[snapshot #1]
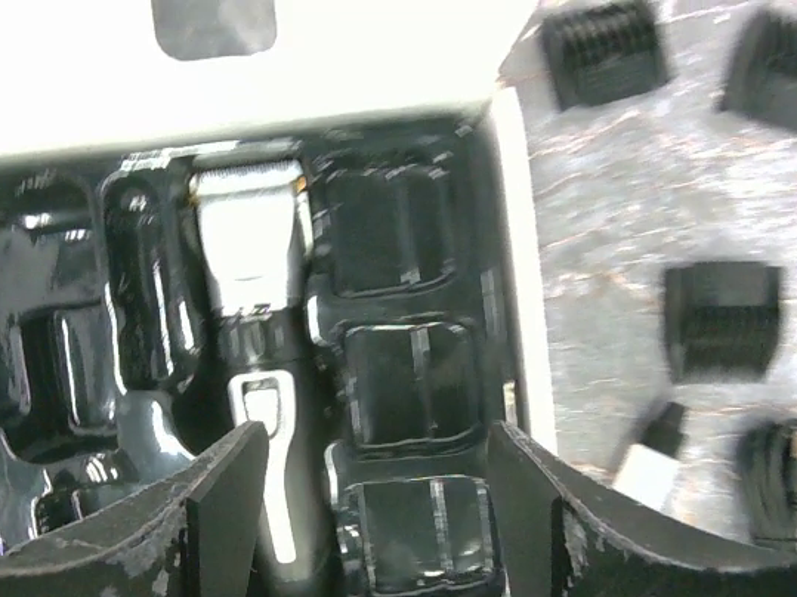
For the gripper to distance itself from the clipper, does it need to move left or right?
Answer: Right.
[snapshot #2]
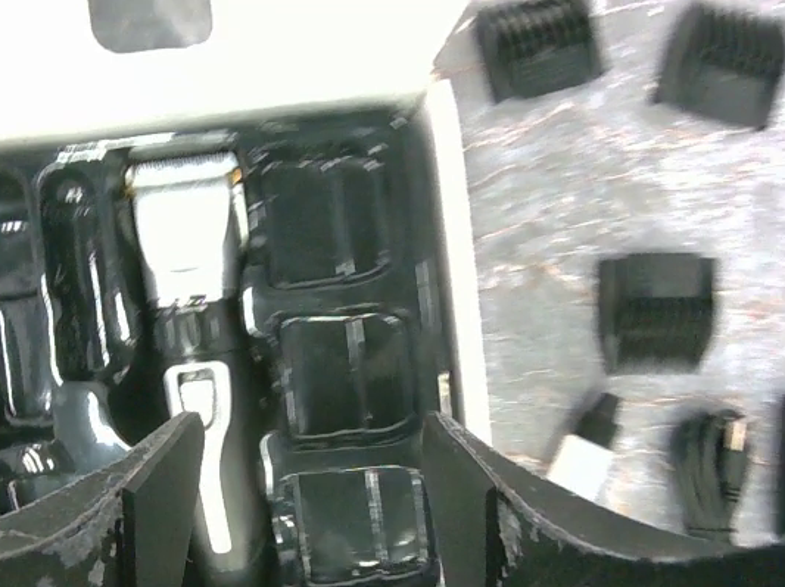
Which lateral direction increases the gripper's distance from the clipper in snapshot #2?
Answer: Right.
